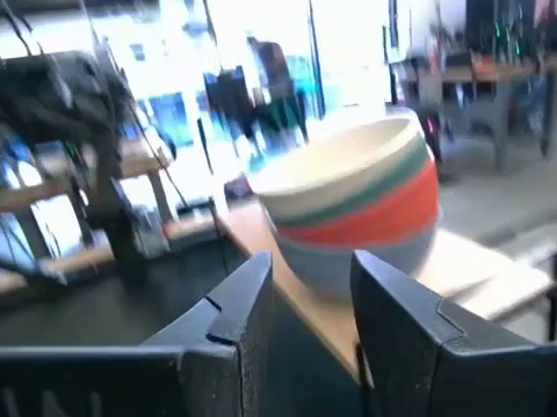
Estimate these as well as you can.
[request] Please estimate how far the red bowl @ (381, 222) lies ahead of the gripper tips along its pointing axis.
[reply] 0.154 metres.
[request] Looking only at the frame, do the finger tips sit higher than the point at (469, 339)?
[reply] Yes.
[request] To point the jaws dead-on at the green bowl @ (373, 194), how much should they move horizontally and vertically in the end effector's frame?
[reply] 0.050 metres right, 0.026 metres down.
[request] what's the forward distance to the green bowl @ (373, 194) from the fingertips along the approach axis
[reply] 0.153 metres.
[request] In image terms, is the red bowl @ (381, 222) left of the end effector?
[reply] No.
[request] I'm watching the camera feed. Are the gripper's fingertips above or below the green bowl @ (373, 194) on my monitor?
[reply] Below.
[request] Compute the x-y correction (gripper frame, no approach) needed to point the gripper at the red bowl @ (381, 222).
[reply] 0.058 metres right, 0.049 metres down.
